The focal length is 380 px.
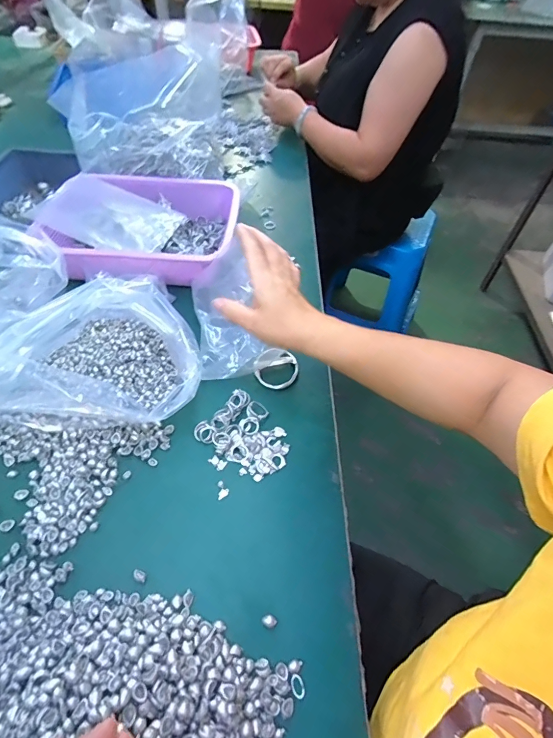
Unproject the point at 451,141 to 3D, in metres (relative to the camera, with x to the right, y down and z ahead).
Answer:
(0.828, -1.076, 1.817)

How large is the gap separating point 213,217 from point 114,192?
172 millimetres

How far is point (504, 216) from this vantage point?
1685 millimetres

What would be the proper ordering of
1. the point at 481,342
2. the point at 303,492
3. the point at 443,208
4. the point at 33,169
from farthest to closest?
the point at 443,208 → the point at 481,342 → the point at 33,169 → the point at 303,492

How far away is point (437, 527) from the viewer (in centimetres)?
106.7

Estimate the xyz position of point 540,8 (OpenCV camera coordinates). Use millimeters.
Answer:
(883, -1206, 1286)

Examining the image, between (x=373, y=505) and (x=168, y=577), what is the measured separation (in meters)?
0.868

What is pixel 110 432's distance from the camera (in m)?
0.446

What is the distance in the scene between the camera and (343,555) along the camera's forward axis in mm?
388

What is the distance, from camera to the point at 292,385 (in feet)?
1.672

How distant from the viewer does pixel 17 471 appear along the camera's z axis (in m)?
0.428

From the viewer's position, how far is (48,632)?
13.08 inches

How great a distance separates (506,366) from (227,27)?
4.018 ft

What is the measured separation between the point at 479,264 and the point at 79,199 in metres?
1.500

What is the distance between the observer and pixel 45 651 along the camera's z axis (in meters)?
0.318

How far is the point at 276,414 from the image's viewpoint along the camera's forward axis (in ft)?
1.576

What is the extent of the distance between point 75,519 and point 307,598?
247 mm

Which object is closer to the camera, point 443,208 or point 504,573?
point 504,573

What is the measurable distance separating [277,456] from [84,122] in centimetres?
66.6

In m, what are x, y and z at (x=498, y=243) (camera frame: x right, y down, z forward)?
(0.933, -0.526, 1.613)

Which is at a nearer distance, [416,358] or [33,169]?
[416,358]

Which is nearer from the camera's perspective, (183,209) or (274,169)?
(183,209)

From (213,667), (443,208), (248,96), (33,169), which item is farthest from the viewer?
(443,208)
